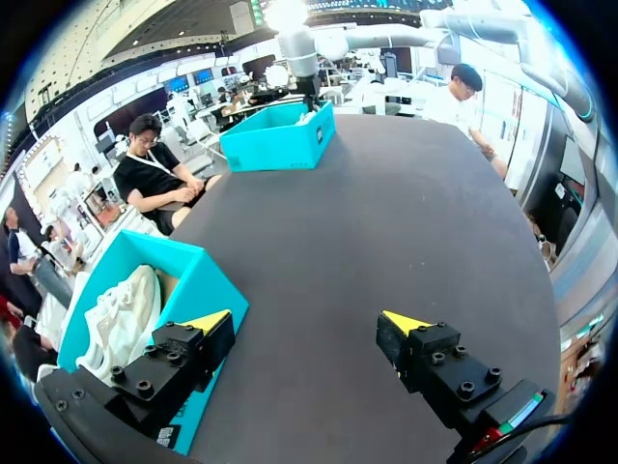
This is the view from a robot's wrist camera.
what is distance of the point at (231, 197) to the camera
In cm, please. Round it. About 54 centimetres from the camera.
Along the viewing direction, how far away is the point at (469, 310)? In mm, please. It's about 231 millimetres away.
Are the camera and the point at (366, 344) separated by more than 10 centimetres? Yep.
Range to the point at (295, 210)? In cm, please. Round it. Estimated at 45 centimetres.
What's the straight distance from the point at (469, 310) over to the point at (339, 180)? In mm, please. They're about 421 millimetres apart.
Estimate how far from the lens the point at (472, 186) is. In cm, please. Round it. The depth is 42 centimetres.
